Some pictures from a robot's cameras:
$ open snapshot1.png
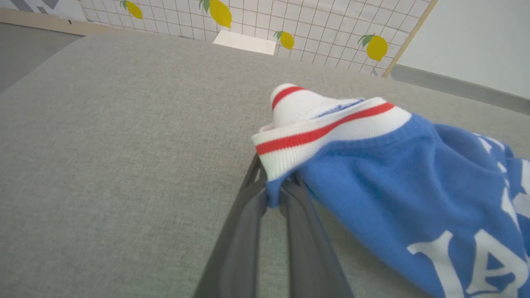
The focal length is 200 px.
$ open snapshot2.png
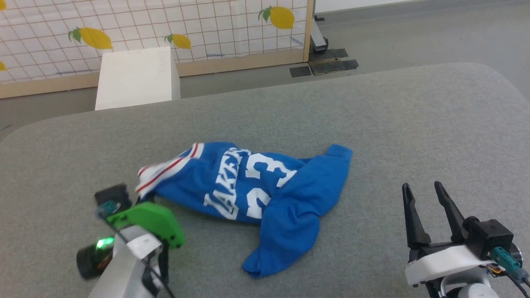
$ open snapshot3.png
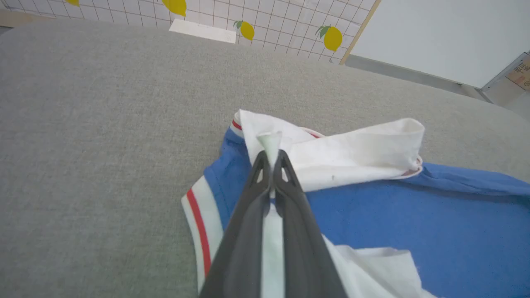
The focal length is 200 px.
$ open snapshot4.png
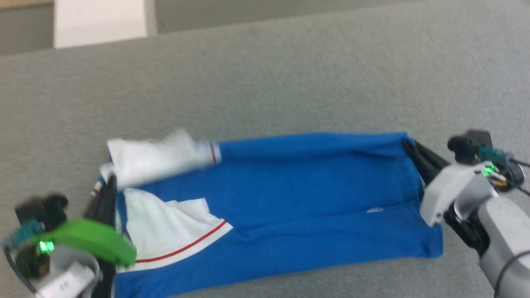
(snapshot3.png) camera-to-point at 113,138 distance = 16 centimeters
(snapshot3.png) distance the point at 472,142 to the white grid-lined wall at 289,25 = 60 centimeters
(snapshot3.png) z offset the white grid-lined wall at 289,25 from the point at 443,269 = 53 centimeters
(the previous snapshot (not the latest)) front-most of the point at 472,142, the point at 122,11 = The point at 472,142
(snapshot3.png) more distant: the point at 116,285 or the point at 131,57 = The point at 131,57
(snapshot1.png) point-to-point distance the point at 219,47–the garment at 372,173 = 27 centimeters
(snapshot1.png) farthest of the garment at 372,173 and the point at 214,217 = The point at 214,217
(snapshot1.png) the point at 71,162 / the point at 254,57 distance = 23 centimeters
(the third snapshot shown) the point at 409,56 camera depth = 97 centimeters
